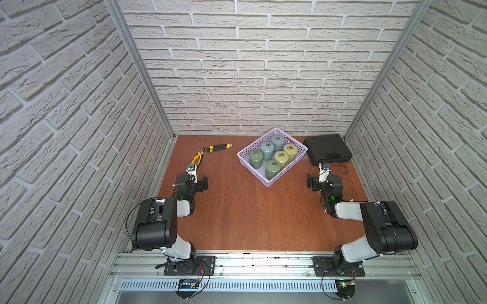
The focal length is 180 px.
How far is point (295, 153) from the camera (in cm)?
104.2
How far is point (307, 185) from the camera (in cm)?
89.6
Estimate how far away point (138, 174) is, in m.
0.90
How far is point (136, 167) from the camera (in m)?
0.89
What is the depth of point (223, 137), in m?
1.23
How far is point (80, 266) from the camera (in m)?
0.60
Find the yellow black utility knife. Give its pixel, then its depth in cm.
(217, 146), 115.4 cm
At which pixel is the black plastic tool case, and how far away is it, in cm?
(325, 149), 109.7 cm
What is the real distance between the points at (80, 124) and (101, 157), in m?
0.14
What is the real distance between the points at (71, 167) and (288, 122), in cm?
104.1
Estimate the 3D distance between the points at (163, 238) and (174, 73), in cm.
80.7
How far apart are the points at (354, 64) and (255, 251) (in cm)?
100.6
